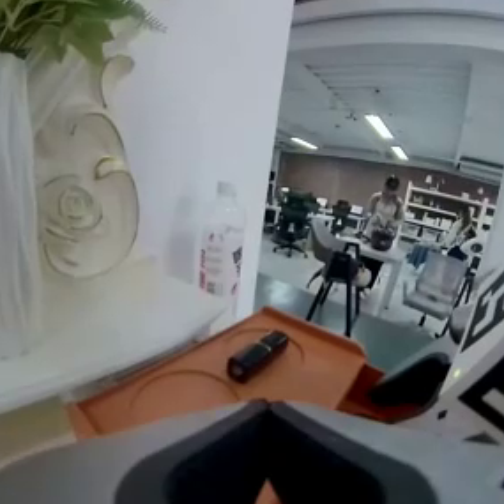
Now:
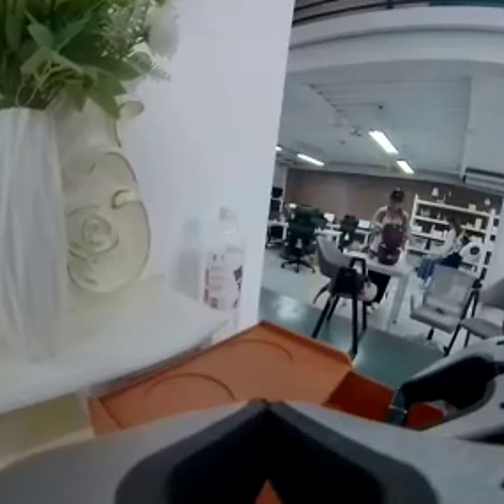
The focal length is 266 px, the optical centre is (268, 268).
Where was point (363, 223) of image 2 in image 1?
[356, 209]
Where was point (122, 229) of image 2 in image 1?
[107, 202]
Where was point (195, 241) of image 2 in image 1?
[190, 219]
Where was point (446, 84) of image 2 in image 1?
[446, 70]
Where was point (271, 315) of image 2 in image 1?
[265, 300]
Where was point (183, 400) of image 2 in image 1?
[179, 403]
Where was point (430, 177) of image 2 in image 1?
[425, 164]
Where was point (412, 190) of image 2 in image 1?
[406, 176]
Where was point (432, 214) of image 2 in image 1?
[425, 202]
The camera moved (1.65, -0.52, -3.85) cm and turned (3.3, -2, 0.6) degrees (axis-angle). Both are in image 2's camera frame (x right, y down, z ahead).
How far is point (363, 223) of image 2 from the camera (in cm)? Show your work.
Same point in image 1: (356, 209)
Lens distortion: small
Without the rotation = (356, 209) rotated by (-3.3, 2, -0.6) degrees = (365, 223)
Disparity in x = 365 - 363 = 2 px, too small to triangulate
Depth by eye ≈ 472.3 cm
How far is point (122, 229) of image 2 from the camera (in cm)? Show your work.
Same point in image 1: (107, 202)
Lens distortion: too large to triangulate
Depth by eye ≈ 31.2 cm
